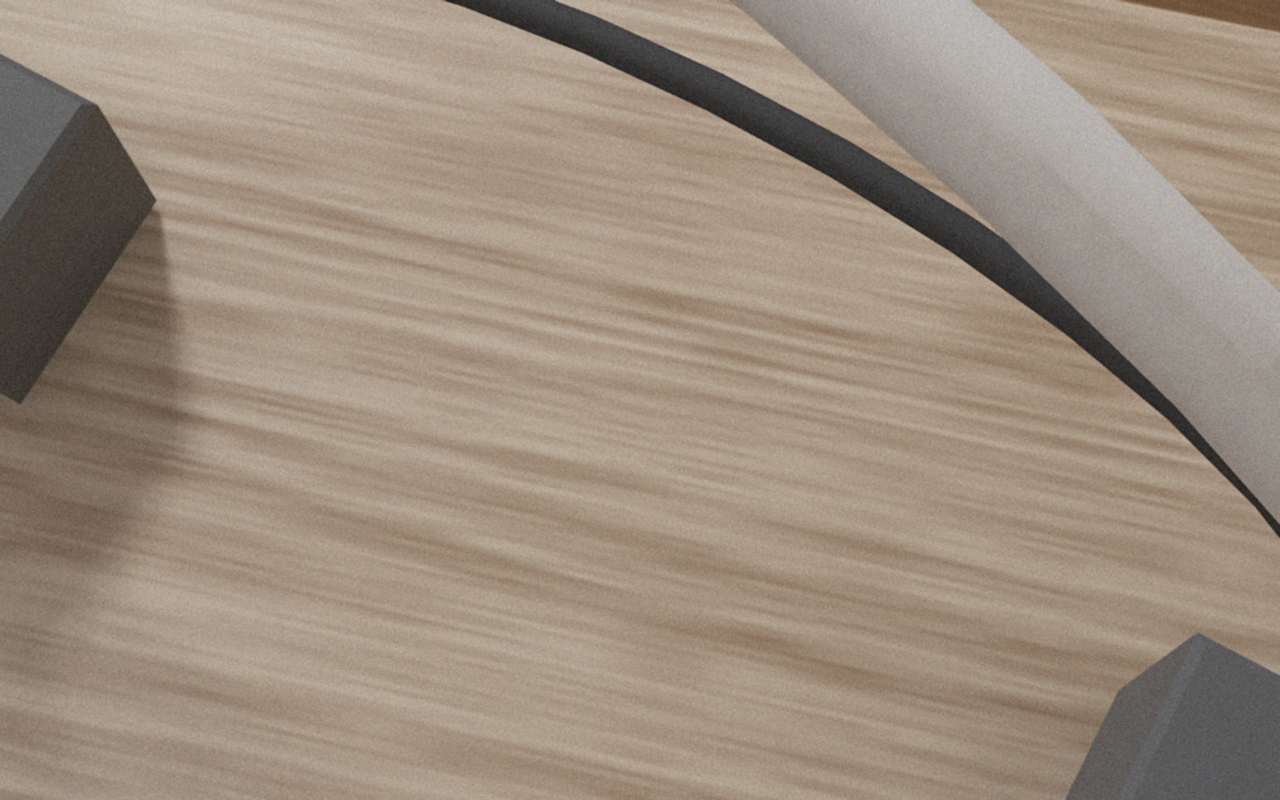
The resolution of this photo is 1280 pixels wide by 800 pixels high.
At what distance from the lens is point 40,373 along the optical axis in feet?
1.422

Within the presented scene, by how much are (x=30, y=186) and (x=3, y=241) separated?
0.039 feet

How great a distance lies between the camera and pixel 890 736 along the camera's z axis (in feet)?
1.350

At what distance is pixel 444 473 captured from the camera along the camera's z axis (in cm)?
42.9

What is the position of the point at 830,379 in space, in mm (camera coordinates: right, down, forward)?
(40, -4, 434)

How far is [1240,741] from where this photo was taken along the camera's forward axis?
34.3cm

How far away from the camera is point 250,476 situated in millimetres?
429

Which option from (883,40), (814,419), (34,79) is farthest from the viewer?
(814,419)

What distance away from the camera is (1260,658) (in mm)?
415

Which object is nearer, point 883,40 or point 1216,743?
point 883,40

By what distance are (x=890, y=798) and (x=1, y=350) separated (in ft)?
0.656

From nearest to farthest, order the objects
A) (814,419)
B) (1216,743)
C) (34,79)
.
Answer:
(1216,743)
(34,79)
(814,419)

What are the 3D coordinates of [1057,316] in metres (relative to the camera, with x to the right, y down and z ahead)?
(0.054, -0.011, 0.265)

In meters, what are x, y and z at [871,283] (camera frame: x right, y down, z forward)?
(0.050, -0.025, 0.440)

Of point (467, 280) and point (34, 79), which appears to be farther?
point (467, 280)

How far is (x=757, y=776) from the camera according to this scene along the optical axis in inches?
16.12

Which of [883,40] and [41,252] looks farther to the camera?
[41,252]

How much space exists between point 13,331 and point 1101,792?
0.755ft

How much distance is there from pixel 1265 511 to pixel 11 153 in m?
0.247

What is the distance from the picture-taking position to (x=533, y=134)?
1.479ft

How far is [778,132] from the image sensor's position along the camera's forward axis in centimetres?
27.1

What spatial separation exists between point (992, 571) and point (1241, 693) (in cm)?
8.2
